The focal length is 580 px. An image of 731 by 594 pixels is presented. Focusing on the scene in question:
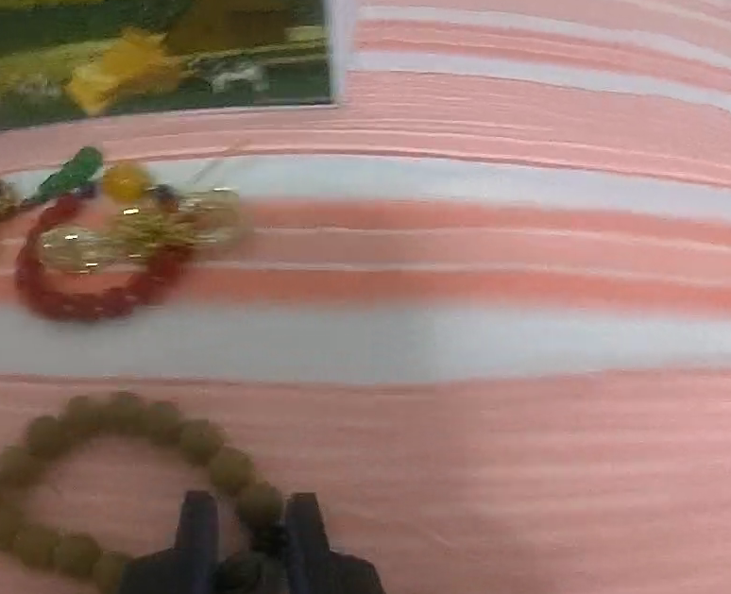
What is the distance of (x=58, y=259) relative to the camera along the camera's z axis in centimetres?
17.4

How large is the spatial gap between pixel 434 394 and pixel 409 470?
2.3cm

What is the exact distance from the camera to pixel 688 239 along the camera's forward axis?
0.667 ft

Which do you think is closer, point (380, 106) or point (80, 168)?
point (80, 168)

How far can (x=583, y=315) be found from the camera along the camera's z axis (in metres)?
0.173

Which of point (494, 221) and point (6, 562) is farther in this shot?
point (494, 221)

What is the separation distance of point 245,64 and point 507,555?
0.208 meters

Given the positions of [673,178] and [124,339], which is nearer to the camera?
[124,339]

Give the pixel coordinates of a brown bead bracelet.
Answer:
[104, 485]

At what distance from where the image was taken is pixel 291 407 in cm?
14.6

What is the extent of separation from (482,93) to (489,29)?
94mm

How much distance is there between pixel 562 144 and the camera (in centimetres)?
23.9

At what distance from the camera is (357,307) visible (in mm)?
170

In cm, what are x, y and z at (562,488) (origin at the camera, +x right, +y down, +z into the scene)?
(5.1, 4.6, 13.4)

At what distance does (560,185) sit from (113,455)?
7.29 inches

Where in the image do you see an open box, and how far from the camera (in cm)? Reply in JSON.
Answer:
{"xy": [104, 23], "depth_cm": 20.7}

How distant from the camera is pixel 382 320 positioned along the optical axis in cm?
16.7

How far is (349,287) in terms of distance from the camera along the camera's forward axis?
176mm

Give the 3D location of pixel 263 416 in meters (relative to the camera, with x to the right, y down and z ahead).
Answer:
(-0.026, 0.030, 0.144)
